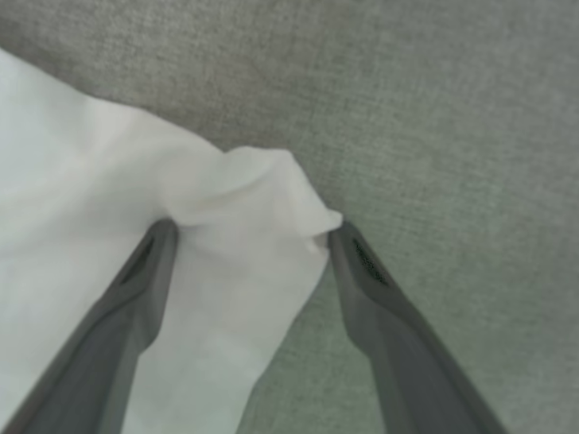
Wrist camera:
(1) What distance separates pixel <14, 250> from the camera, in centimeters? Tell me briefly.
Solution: Maybe 8.7 cm.
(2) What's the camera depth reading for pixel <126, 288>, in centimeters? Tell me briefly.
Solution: Roughly 7.9 cm from the viewpoint.
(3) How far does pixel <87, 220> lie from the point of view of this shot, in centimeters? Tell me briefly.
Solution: 9.0 cm or so.
